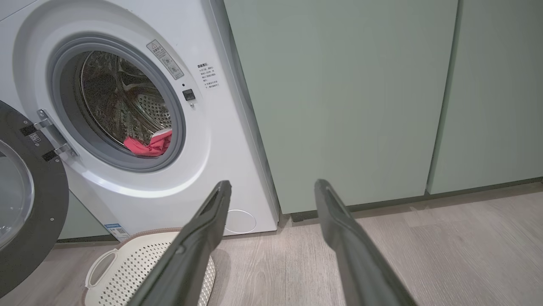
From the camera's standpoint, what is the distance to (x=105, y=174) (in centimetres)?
62.9

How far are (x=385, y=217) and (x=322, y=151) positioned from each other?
35.2 cm

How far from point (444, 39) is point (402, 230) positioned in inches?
19.91

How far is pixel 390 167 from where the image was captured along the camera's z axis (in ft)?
1.837

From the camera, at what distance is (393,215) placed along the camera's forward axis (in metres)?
0.687

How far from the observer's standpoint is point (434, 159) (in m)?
0.542

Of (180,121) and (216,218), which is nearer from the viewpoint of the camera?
(216,218)

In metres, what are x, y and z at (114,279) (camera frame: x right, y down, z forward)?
(-0.465, 0.319, 0.593)

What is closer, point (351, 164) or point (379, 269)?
point (379, 269)

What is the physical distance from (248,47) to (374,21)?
0.801ft

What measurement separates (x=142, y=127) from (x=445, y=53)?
0.968m

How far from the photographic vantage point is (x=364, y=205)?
2.150ft

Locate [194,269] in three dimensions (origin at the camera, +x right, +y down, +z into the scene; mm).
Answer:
(-25, 32, 67)

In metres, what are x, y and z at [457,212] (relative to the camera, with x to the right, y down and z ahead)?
(0.580, 0.128, 0.634)

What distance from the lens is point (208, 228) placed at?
0.263ft

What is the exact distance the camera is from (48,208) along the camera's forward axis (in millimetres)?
511

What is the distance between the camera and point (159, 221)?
0.705 metres

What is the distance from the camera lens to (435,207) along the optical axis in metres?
0.670

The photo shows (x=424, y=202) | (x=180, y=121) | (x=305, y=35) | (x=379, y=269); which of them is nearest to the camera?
(x=379, y=269)

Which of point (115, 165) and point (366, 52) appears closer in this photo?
point (366, 52)

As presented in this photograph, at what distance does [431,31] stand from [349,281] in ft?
1.726

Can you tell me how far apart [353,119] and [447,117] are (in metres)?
0.222

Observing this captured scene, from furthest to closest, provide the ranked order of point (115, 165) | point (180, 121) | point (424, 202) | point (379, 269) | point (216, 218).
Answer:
point (424, 202)
point (115, 165)
point (180, 121)
point (216, 218)
point (379, 269)
